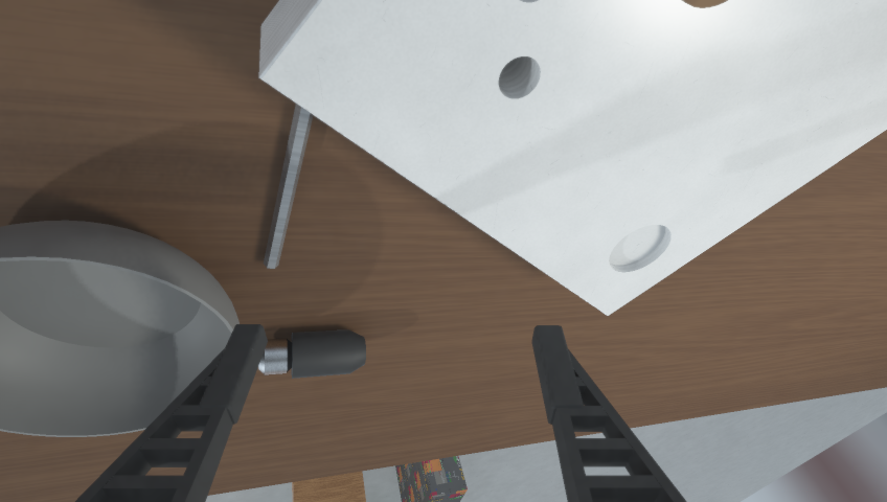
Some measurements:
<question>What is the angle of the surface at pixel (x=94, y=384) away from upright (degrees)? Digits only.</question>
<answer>32</answer>
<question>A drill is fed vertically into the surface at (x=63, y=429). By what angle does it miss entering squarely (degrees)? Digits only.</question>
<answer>88</answer>
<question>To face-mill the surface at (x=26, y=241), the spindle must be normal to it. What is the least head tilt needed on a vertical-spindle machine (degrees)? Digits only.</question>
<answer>84</answer>
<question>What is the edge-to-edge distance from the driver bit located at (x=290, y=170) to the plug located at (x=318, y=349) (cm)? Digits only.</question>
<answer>4.2</answer>
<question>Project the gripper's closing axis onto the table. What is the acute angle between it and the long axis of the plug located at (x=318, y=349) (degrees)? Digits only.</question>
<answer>13</answer>
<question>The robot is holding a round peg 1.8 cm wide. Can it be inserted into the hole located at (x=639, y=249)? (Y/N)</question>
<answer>Y</answer>
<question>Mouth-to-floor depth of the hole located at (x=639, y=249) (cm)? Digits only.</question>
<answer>0.4</answer>
